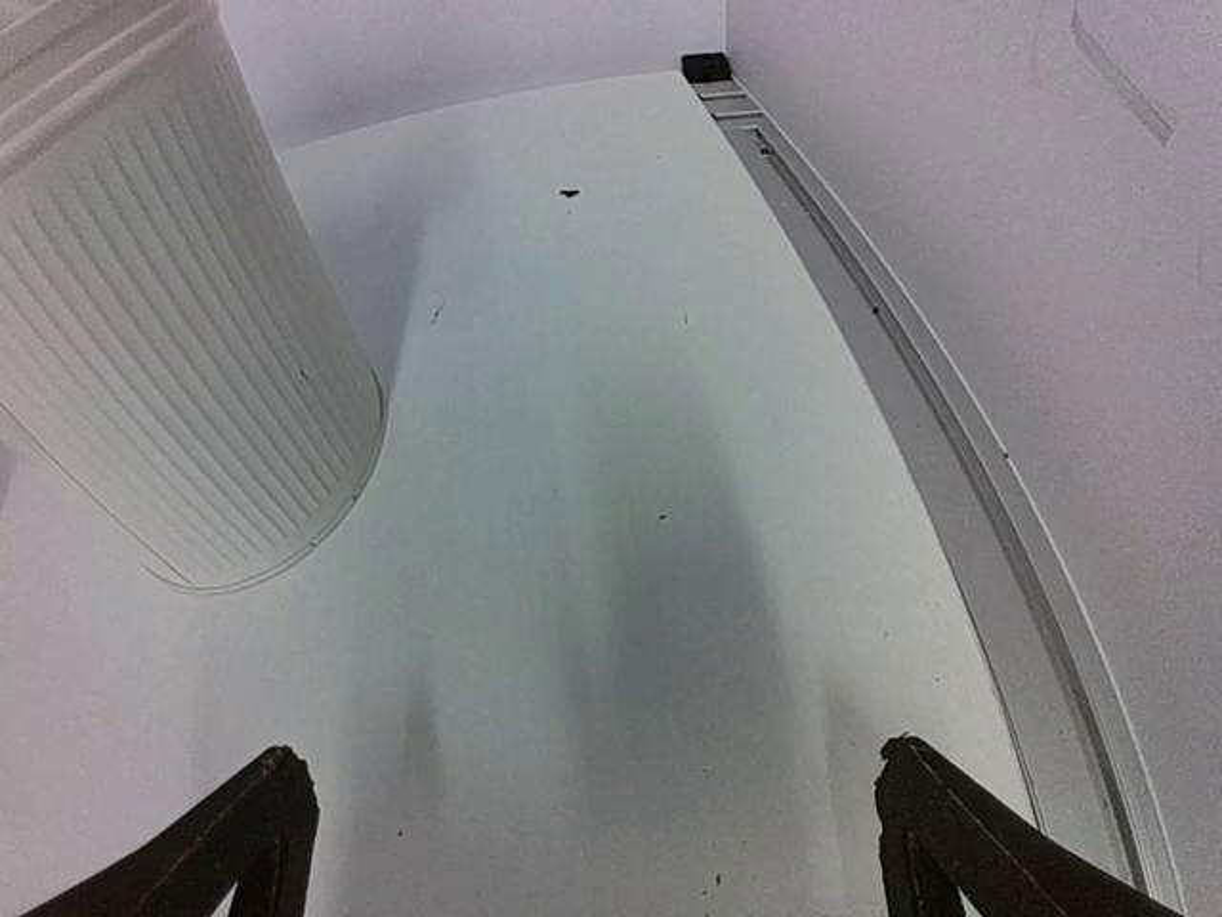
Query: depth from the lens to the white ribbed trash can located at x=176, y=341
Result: Looks like 117 mm.
